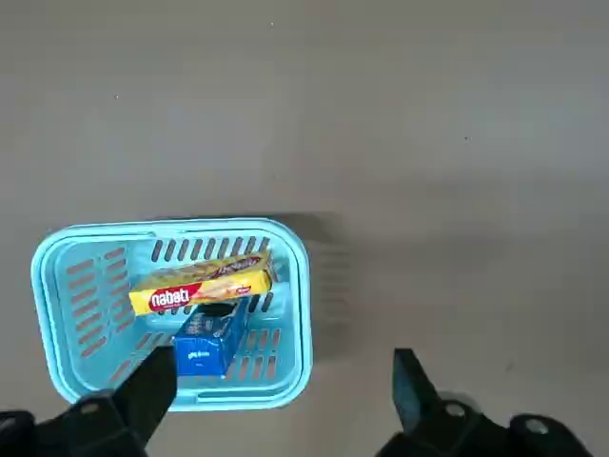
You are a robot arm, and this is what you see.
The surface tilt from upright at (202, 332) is 3 deg.
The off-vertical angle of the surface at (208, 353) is 88 deg.
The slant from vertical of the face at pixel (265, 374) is 5 deg.
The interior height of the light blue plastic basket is 0.176 metres.
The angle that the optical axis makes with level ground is 80 deg.
